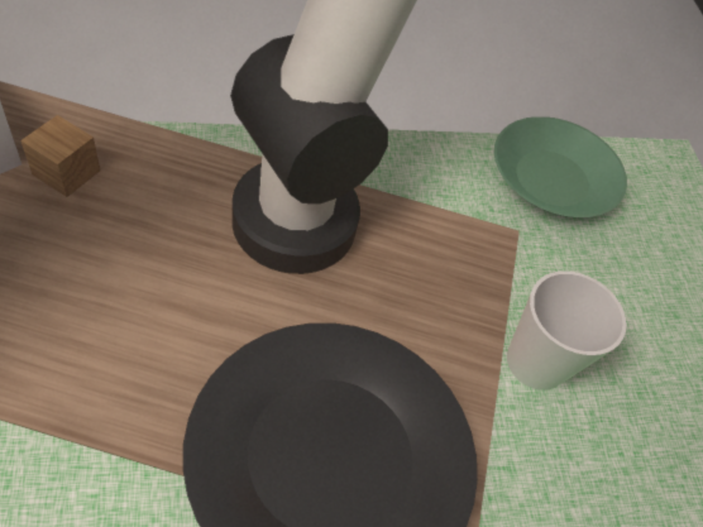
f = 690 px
1. What's the depth to the point at column 137, row 85? Give it in m. Tell me briefly.
Maybe 1.67 m.
2. how far between the point at column 631, row 116 and the cup at column 569, row 321
Give it in m. Tell me briefly.
approx 1.49 m
3. Could you estimate how far the block at column 61, row 156 is from the camera? Give it in m. Tell me briefly.
Close to 0.59 m.
4. What's the depth of the plate at column 560, row 167 in this frame? Give it in m. Tell me briefly.
It's 0.74 m away.
5. Does the cup at column 569, row 321 lie farther from the camera than the point at column 631, row 116? (yes/no)
no
6. camera distance: the point at column 555, row 28 less than the point at column 182, row 34? (yes/no)
no
7. What's the camera depth reading for the point at column 598, row 116? Give it in m. Tell me briefly.
I'd estimate 1.87 m.
